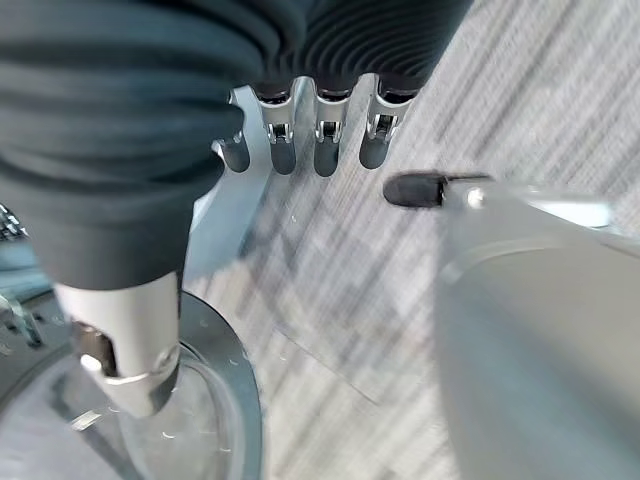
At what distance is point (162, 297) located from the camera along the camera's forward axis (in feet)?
0.21

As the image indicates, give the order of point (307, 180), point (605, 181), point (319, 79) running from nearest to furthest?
1. point (319, 79)
2. point (605, 181)
3. point (307, 180)

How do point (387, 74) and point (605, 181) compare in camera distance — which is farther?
point (605, 181)

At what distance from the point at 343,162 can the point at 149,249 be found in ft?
1.91

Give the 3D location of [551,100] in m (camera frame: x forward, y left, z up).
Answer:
(0.466, -0.365, 0.229)

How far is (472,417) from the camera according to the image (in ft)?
0.35

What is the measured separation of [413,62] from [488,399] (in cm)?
10.4

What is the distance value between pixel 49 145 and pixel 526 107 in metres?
0.61

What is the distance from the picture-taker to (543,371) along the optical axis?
9.6cm

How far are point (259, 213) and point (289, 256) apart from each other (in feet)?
0.38

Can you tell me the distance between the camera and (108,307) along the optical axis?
0.06m

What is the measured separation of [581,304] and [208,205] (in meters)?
0.41

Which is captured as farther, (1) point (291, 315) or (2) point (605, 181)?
(1) point (291, 315)

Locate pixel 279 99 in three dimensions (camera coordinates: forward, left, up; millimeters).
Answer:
(132, 11, 65)

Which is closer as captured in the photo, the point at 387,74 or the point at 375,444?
the point at 387,74

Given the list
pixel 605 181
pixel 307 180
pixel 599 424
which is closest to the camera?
pixel 599 424

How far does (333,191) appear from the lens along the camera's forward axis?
62.2 centimetres

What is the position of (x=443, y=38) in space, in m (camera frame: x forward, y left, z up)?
(0.071, -0.031, 0.049)

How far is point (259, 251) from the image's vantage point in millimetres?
736

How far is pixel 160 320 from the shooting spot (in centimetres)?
6.7

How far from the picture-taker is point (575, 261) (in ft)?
0.40

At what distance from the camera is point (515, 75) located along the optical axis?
47.4cm

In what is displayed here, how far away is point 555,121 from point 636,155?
11.8 centimetres
